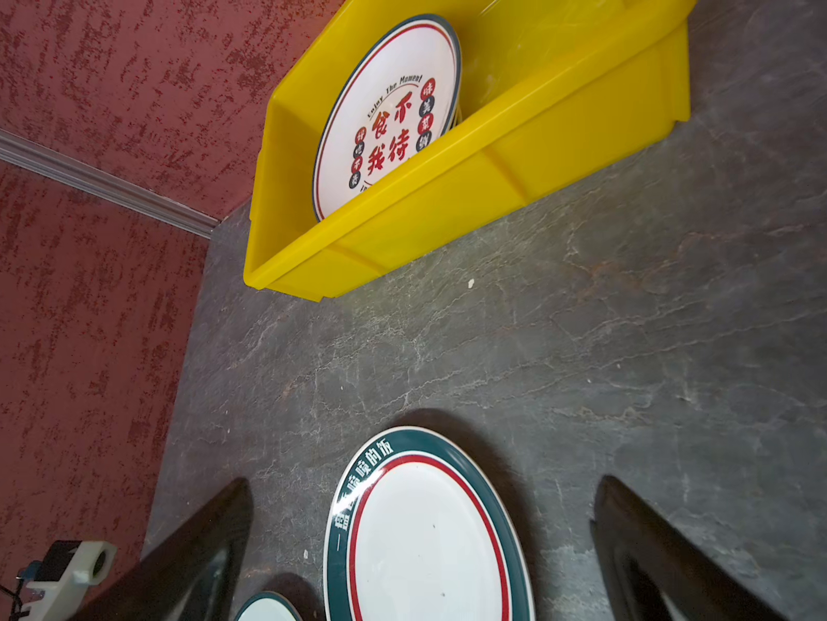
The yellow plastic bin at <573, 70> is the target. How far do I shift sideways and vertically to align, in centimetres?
right 6.9 cm; up 10.6 cm
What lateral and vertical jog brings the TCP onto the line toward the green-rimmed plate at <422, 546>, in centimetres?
right 0.2 cm; down 17.0 cm
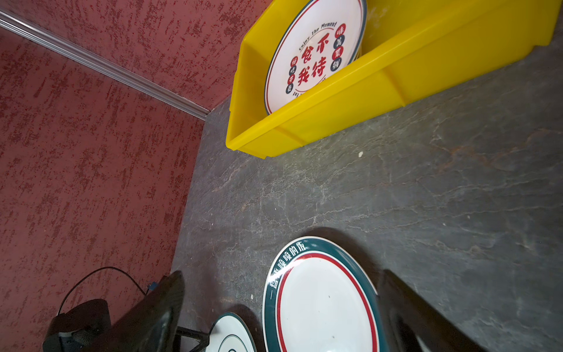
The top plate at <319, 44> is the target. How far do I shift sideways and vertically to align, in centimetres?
right 6.3 cm; up 11.7 cm
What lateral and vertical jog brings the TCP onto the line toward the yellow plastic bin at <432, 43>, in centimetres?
right 11.7 cm; up 10.3 cm
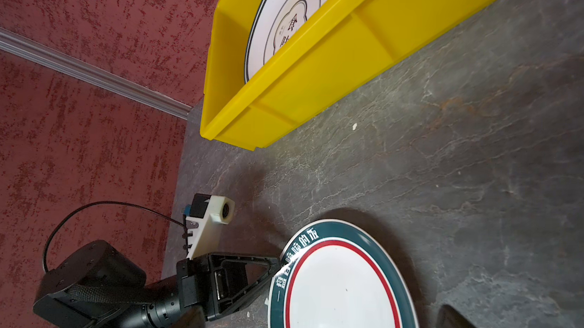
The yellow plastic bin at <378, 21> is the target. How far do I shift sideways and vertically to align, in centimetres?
right 4.8 cm; up 11.6 cm
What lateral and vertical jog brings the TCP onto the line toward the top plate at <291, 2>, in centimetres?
left 3.8 cm; up 15.8 cm
